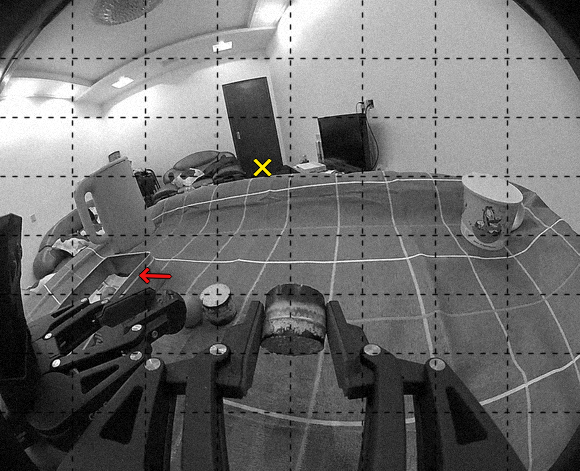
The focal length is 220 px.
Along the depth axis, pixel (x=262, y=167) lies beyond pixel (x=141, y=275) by 402 centimeters.
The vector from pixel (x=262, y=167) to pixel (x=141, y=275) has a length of 438 centimeters.
